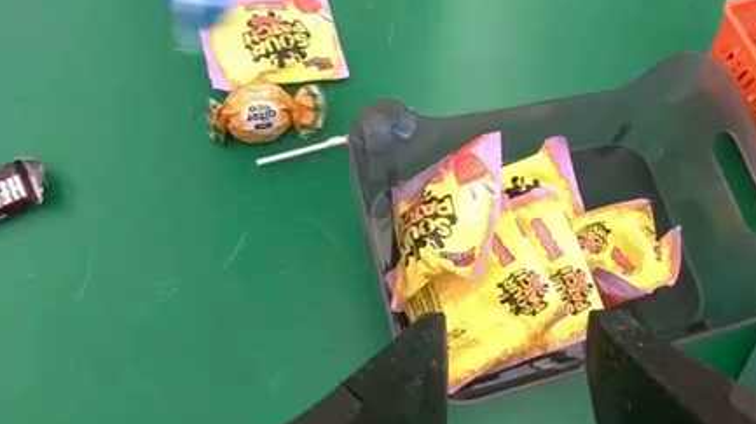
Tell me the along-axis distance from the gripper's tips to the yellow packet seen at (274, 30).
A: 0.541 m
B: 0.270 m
B
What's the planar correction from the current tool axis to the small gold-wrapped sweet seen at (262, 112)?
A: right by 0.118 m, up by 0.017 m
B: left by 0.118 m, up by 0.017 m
B
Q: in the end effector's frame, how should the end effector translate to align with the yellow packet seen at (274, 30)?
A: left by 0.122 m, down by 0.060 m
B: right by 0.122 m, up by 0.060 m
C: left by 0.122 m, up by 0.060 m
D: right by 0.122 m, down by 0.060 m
C
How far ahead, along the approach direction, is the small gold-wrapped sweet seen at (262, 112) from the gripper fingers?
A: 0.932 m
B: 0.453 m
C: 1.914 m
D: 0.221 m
D
